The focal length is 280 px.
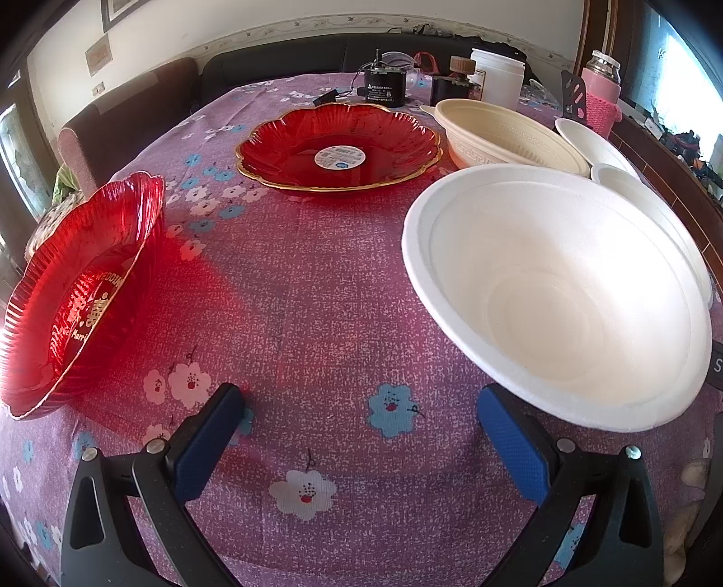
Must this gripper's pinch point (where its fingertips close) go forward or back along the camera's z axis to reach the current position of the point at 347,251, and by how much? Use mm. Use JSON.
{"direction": "forward", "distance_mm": 27}

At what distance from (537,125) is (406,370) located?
0.950 ft

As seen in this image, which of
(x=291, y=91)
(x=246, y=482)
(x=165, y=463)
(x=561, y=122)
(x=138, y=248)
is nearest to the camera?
(x=165, y=463)

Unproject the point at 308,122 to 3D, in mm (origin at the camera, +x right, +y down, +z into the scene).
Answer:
(-51, -178, 227)

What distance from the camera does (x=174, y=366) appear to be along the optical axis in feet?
0.388

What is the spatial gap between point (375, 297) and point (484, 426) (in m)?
0.081

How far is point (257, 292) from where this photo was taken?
0.142 metres

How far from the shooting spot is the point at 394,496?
89 mm

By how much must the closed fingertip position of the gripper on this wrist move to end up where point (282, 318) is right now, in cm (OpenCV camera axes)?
(-3.9, -2.8, 0.3)

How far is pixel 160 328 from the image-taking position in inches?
5.10

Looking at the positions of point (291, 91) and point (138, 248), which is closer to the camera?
point (138, 248)

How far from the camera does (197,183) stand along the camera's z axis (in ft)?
0.703

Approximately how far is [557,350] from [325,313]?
0.122 meters

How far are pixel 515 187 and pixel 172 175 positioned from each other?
0.317 m

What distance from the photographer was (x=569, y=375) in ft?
0.353

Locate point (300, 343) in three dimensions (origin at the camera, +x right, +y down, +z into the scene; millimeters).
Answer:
(-28, 18, 126)

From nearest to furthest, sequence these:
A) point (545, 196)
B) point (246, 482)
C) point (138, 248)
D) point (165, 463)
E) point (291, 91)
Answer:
point (165, 463), point (246, 482), point (545, 196), point (138, 248), point (291, 91)

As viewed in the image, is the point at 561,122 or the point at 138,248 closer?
the point at 138,248

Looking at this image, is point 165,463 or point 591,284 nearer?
point 165,463

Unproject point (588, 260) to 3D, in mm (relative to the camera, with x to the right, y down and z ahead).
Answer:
(137, -26, 125)

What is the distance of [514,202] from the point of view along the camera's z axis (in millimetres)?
127

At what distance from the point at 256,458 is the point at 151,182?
7.68 inches

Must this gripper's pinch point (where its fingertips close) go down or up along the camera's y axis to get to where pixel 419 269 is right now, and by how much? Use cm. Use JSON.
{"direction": "up", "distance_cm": 4.6}

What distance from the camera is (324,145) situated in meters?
0.228

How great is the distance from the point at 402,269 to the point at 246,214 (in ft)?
0.389

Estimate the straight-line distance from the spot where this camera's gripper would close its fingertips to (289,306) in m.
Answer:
0.050

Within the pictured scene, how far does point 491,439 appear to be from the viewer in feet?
0.296
